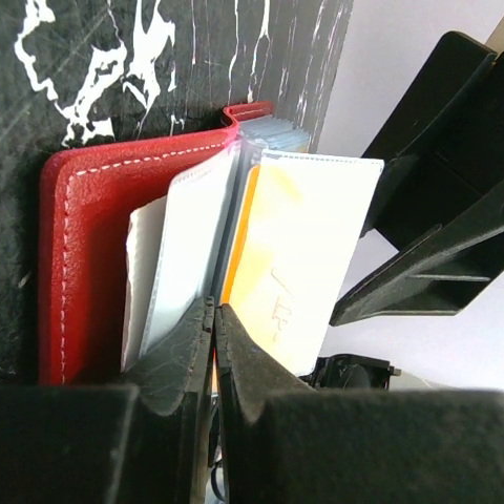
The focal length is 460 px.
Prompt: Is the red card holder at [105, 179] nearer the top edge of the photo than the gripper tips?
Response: yes

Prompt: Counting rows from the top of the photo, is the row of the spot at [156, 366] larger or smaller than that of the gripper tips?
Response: larger

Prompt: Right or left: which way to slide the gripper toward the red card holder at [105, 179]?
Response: left

